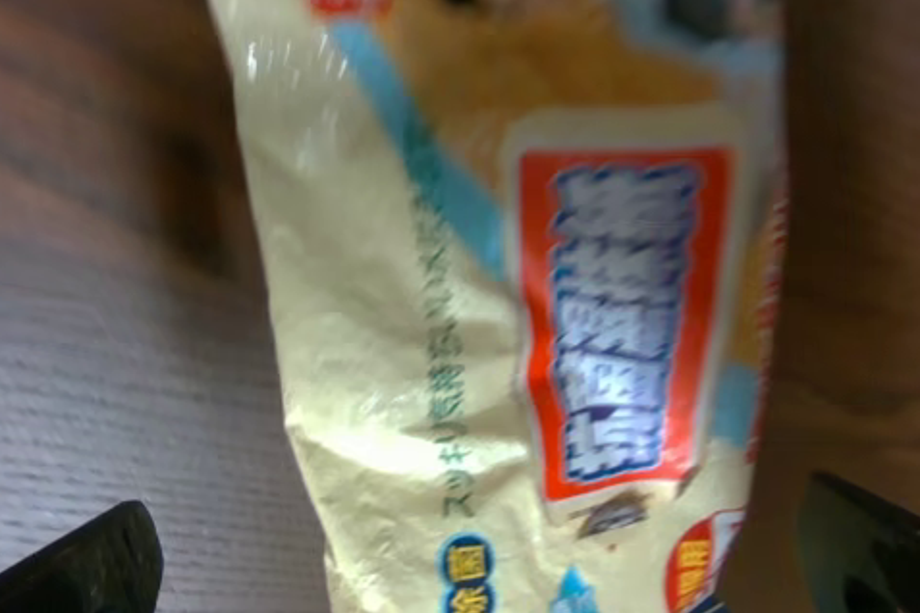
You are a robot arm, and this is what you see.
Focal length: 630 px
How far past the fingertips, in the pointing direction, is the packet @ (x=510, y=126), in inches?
About 1.7in.

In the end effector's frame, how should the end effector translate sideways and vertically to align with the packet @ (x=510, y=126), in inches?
Right 0.4in and up 2.2in.

